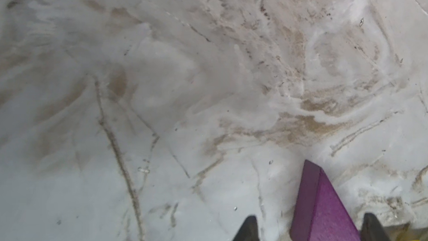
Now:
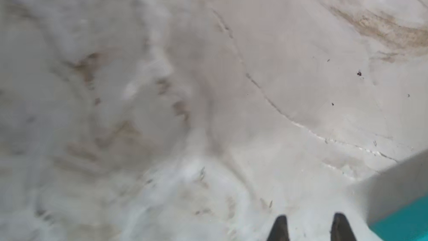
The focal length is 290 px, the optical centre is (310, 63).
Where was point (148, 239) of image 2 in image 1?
[322, 52]
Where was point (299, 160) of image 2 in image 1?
[423, 38]
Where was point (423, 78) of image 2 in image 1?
out of view
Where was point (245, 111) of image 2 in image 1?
out of view
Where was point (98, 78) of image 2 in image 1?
out of view
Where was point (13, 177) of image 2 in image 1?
out of view
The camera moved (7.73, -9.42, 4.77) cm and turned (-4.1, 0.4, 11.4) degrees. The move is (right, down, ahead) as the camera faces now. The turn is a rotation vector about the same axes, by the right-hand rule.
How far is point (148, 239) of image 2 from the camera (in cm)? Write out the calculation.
Match in image 1: (322, 52)
Lens distortion: small, but non-square pixels can throw off triangulation
Depth ≈ 13.1 cm
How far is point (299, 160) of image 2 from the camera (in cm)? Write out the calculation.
Match in image 1: (423, 38)
Lens distortion: small, but non-square pixels can throw off triangulation
Depth ≈ 15.4 cm
